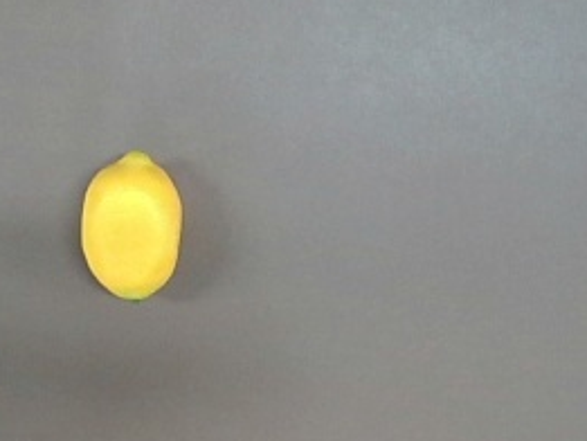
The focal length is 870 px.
The surface at (23,383) — depth? Round it. Don't use digits.
Answer: twenty-three inches
Checking: how far is the surface at (23,383) from the surface at (394,426)? Round it. Don't use digits.
Answer: ten inches
How far back from the lens is the surface at (408,241)? Round it. Don't use digits.
Answer: twenty-three inches
What distance is the surface at (86,273) from the camera at? Round it. Don't use digits.
Answer: twenty-two inches
What's the distance between the surface at (387,113) and the surface at (25,338)? Round it. Don't use digits.
Answer: eleven inches
Find the real distance, not the image one, between the surface at (408,241) and the surface at (396,401). Round it. Don't use digits.
Answer: four inches
